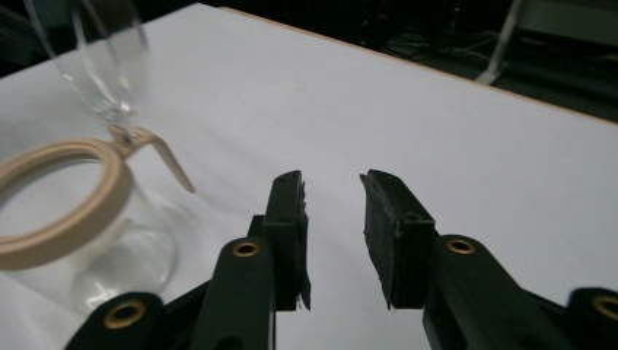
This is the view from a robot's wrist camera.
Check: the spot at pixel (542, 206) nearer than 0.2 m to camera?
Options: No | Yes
No
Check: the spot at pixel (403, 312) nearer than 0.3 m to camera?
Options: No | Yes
Yes
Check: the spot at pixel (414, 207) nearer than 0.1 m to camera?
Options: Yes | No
Yes
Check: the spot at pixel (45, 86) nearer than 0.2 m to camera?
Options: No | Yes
No
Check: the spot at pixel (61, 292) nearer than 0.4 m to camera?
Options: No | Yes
Yes
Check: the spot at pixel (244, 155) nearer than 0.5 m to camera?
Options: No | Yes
Yes
